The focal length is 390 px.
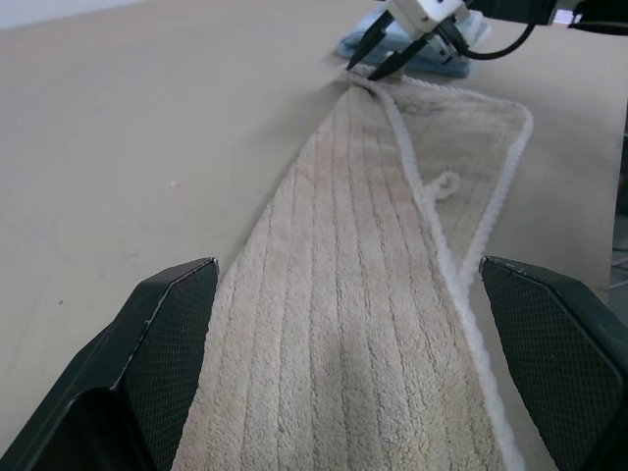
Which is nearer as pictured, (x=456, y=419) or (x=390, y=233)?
(x=456, y=419)

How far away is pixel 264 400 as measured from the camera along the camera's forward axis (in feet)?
0.468

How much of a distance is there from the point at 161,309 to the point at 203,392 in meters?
0.086

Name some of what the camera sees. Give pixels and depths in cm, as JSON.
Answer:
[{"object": "towel", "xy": [363, 295], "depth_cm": 17.8}]

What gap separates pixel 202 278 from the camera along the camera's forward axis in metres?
0.092

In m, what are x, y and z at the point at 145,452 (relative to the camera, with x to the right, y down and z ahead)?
(-0.027, 0.035, 0.062)

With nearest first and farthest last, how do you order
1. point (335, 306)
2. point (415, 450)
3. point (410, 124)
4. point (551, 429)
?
point (551, 429) → point (415, 450) → point (335, 306) → point (410, 124)

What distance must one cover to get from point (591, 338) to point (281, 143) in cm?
26.4

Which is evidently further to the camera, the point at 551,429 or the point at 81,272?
the point at 81,272

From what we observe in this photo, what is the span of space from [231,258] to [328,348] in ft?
0.251

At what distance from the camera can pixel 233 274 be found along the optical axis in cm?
18.7

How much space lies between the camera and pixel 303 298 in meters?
0.177

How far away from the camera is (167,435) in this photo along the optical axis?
0.224 feet

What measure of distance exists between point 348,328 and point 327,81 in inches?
11.95

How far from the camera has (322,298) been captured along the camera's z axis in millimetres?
176

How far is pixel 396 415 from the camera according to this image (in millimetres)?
140

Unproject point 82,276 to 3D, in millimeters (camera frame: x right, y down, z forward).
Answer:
(-119, 19, 197)

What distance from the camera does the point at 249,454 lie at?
0.130 meters
